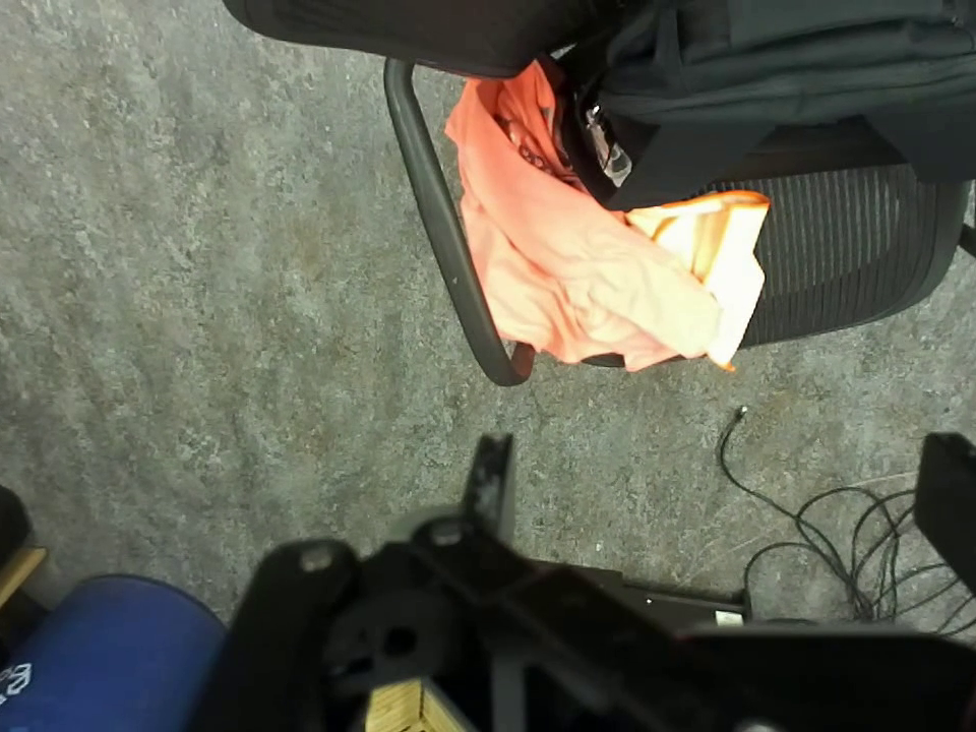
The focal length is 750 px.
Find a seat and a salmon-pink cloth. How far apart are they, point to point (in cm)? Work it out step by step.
Seat: at (863, 232), depth ≈ 89.2 cm
Salmon-pink cloth: at (592, 293), depth ≈ 86.7 cm
Offset across the image ≈ 33.4 cm
Depth offset = 89.2 - 86.7 = 2.5 cm
Distance = √(offset across the image² + depth offset²) = √(33.4² + 2.5²) = 33.5 cm
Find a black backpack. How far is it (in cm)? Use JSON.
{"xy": [741, 89], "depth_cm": 43.6}
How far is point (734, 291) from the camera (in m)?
0.911
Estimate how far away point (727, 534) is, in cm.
179.4
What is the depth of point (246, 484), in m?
1.820
